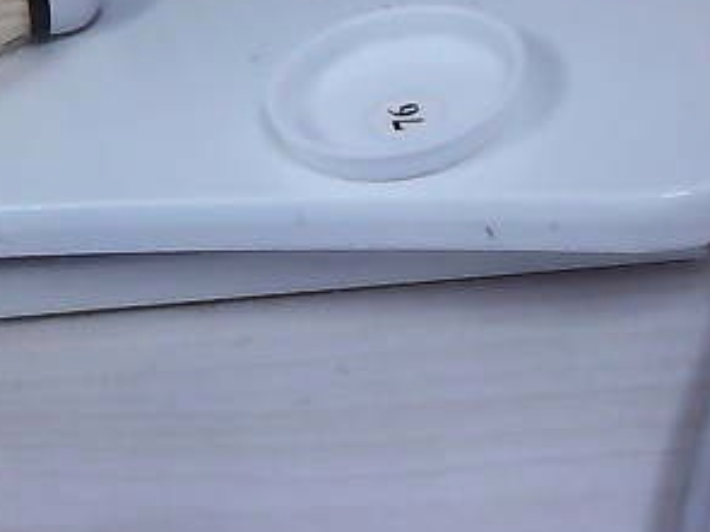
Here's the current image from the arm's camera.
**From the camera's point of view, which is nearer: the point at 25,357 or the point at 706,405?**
the point at 706,405

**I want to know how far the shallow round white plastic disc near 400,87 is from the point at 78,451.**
12.8 cm

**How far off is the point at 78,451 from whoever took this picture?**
28.7 cm

